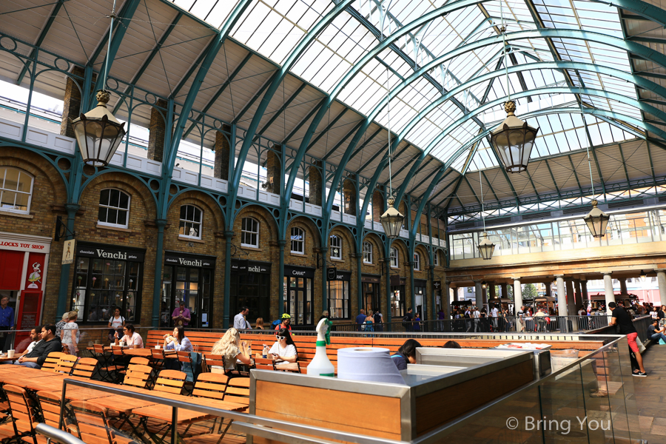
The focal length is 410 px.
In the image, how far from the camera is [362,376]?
6.61 feet

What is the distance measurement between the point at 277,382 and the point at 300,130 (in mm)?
19420

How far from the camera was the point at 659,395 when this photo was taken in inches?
320

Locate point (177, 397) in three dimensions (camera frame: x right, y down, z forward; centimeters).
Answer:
(-137, 155, 363)

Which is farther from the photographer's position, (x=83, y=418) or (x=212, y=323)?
(x=212, y=323)

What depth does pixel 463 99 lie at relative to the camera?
26062mm

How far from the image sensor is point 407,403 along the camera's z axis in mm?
1637

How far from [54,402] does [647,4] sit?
586 inches

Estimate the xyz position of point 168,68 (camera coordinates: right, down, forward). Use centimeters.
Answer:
(-621, -579, 1556)

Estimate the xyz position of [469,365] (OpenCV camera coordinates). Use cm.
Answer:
(105, 110, 317)

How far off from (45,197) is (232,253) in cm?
700

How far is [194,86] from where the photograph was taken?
1525cm

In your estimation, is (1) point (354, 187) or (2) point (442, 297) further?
(2) point (442, 297)

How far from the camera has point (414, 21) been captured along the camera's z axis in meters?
16.8

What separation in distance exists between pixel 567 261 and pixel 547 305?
1034 centimetres

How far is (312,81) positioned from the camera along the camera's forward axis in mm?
18953

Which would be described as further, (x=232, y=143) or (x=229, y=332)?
(x=232, y=143)

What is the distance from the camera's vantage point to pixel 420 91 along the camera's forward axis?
23.2 m

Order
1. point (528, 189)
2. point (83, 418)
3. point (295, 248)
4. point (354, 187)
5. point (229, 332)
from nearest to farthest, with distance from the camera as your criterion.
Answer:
1. point (83, 418)
2. point (229, 332)
3. point (295, 248)
4. point (354, 187)
5. point (528, 189)

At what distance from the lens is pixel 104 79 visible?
22.9 ft

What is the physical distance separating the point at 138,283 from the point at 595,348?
13.7 meters

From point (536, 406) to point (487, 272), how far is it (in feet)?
111

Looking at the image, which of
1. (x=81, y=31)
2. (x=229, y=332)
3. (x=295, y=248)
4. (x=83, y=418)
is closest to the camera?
(x=83, y=418)
